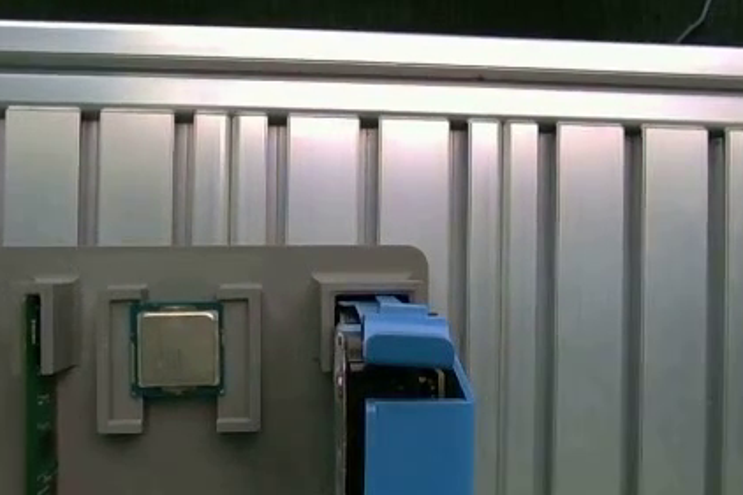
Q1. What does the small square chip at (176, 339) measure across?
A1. approx. 1.3in

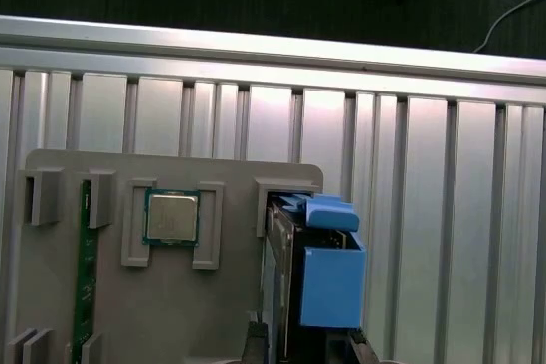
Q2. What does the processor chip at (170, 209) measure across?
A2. approx. 1.3in

